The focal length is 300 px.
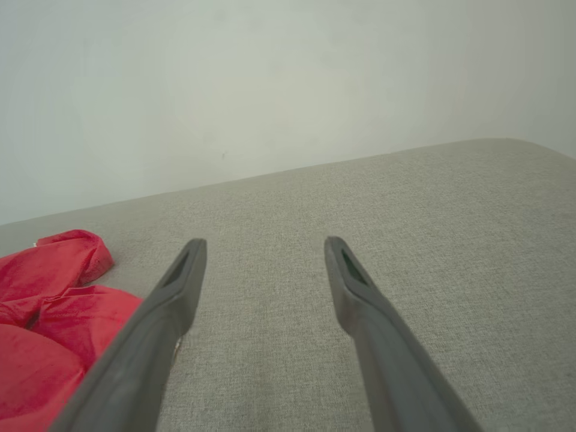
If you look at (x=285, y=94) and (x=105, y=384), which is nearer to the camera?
(x=105, y=384)

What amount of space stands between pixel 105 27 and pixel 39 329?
0.523 metres

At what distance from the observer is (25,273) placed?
25.3cm

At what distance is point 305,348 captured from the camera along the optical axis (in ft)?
0.604

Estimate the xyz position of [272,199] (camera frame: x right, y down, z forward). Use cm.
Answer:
(-1.9, -2.0, 36.0)

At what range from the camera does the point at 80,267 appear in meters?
0.256

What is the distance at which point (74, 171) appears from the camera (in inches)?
24.22

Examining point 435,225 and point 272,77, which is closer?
point 435,225

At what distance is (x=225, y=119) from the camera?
0.573 m

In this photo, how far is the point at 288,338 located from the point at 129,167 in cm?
56.9

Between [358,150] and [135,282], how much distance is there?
48.3 cm

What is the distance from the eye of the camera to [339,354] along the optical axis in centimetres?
17.7

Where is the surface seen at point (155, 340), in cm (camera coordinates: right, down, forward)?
(-3.2, 3.0, 6.7)

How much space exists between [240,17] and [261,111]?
152mm

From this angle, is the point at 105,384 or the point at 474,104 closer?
the point at 105,384

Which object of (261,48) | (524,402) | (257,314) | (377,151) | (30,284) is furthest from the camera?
(377,151)

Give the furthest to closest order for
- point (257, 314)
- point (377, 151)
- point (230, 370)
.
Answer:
point (377, 151)
point (257, 314)
point (230, 370)

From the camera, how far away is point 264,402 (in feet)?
0.527

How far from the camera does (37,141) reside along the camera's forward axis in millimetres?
586

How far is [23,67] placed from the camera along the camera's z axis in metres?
0.523

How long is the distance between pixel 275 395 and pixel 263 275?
0.098 meters

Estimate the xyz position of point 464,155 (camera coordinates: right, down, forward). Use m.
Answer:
(0.237, -0.081, 0.404)

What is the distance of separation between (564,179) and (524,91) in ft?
1.122
